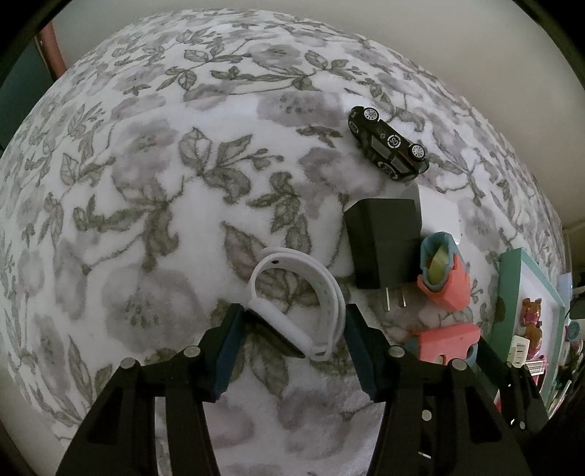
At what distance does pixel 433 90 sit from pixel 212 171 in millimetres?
332

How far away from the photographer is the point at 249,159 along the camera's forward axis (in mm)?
145

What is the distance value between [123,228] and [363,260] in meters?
0.158

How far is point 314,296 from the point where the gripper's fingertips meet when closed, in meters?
0.016

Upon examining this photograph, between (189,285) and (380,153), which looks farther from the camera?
(380,153)

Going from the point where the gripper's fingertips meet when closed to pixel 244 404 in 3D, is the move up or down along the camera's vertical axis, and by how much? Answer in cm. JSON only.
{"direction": "down", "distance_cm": 5.7}

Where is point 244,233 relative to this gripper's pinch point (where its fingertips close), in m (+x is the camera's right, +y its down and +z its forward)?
(-0.028, -0.046, 0.003)

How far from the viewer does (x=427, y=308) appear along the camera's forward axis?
141 mm

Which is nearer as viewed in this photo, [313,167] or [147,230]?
[147,230]

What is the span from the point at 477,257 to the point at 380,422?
168 millimetres

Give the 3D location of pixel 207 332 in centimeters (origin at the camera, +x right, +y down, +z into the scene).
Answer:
(-3.6, 3.4, 8.6)

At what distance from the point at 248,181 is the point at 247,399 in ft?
0.451

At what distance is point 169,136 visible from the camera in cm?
13.9

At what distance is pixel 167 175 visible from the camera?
13.4 centimetres

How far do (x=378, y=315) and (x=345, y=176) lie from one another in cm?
9.9

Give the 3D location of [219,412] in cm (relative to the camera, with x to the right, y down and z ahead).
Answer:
(-4.4, 9.8, 10.6)

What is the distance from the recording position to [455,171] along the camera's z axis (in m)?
0.178

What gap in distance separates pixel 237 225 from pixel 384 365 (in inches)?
4.32

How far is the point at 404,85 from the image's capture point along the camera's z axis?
8.04 inches

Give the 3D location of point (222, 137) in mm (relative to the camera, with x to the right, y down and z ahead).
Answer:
(-51, -84, 145)

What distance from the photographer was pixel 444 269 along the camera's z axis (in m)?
0.098

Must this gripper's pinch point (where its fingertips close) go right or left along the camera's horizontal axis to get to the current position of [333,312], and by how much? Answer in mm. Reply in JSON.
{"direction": "right", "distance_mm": 22}

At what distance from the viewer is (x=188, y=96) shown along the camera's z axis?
0.155 metres

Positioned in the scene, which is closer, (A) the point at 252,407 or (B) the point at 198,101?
(A) the point at 252,407

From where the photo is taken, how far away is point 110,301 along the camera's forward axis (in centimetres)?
11.0
